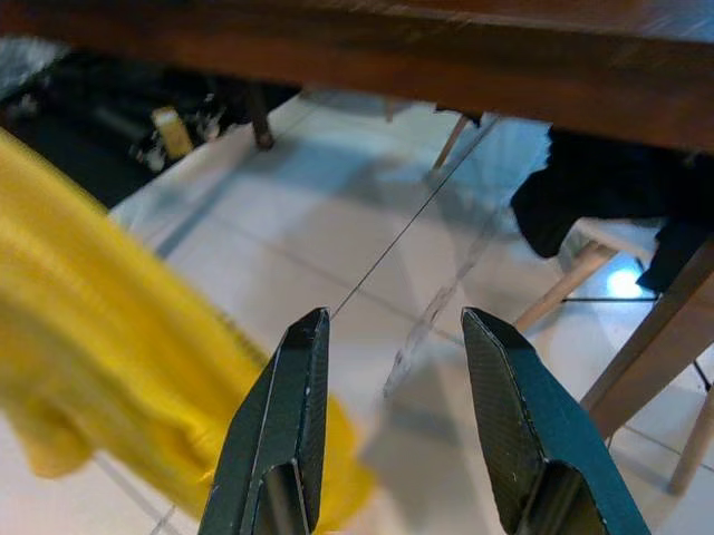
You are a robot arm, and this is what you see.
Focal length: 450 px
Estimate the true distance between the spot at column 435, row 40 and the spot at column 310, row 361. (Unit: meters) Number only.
0.250

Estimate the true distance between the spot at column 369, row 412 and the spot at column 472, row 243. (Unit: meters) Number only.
0.466

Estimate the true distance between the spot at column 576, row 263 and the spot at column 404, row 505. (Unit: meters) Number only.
0.470

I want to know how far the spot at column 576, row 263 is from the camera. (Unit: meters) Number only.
0.706

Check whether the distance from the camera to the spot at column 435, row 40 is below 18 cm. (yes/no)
no

